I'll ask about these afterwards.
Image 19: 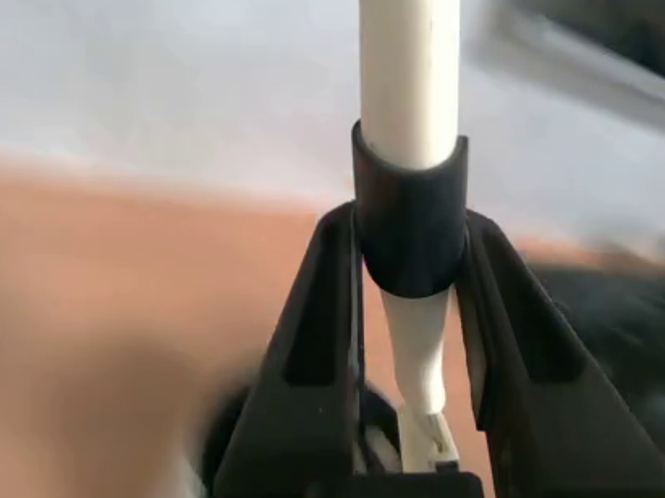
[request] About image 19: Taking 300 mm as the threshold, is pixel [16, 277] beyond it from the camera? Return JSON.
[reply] {"result": true}
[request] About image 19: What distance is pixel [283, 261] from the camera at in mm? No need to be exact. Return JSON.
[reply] {"result_mm": 764}
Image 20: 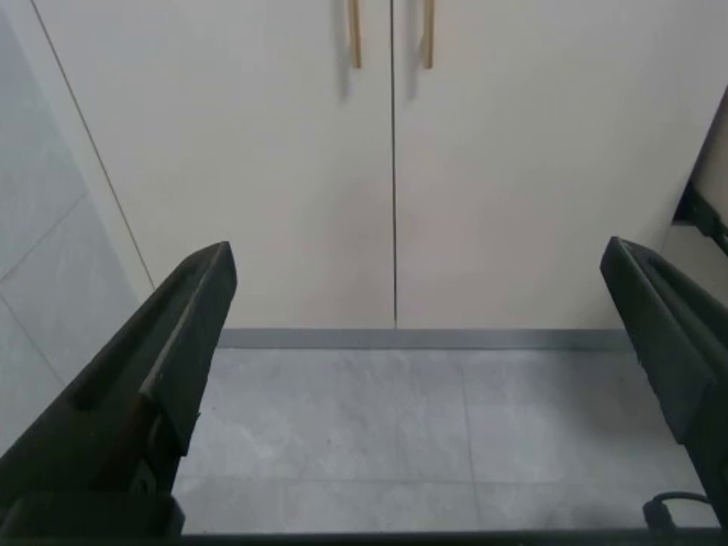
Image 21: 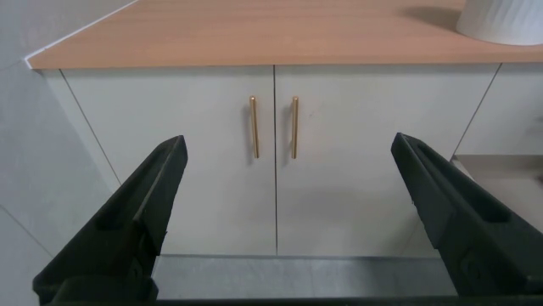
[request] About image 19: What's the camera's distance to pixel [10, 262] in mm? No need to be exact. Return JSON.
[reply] {"result_mm": 577}
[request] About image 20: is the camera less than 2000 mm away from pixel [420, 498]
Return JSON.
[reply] {"result": true}
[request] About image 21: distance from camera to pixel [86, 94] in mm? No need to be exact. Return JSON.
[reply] {"result_mm": 560}
